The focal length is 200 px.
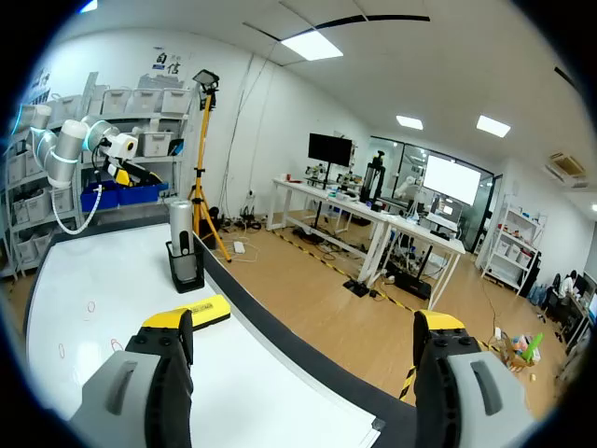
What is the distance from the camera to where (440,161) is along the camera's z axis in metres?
1.573

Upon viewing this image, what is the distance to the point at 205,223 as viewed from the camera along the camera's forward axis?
200.3 centimetres

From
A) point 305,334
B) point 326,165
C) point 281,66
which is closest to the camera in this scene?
point 305,334

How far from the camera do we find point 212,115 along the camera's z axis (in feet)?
6.828

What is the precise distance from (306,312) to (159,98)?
7.757ft

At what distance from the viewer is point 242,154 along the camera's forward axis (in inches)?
105.23

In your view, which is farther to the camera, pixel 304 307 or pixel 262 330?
pixel 304 307

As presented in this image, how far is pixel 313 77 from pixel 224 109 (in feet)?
6.108

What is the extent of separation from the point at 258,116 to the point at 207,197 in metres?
1.443

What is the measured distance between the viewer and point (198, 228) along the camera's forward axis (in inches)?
71.40

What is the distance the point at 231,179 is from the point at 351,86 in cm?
277.1

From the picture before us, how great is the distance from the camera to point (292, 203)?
377.9 cm

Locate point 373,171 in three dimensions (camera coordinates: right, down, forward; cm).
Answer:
(148.4, -120.4, 384.9)

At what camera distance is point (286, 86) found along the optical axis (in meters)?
2.724

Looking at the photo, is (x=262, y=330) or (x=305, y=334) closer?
(x=262, y=330)

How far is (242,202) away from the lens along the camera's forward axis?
2.964 m

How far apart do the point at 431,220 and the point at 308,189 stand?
1.390 meters

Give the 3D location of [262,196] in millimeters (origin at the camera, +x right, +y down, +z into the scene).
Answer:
(-682, -534, 3223)

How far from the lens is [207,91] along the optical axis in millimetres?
1292

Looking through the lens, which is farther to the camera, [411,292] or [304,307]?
[411,292]

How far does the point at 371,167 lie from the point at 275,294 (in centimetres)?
330.2

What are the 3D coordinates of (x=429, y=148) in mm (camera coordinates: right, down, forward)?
(3582, -2254, 4414)

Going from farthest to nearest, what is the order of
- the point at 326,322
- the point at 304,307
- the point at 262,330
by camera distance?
the point at 304,307, the point at 326,322, the point at 262,330
